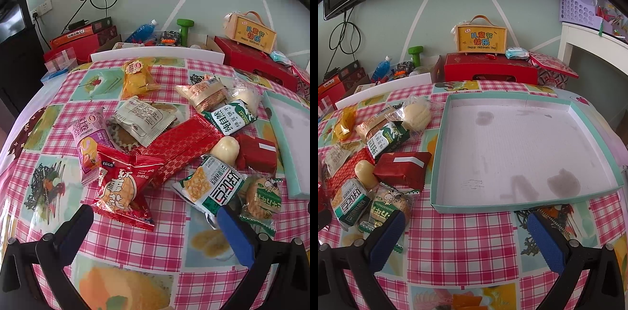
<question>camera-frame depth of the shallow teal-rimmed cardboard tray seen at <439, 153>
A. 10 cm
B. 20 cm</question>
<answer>B.</answer>
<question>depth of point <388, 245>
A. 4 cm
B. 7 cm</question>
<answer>B.</answer>
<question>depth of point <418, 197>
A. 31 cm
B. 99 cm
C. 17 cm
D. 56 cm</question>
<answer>C.</answer>
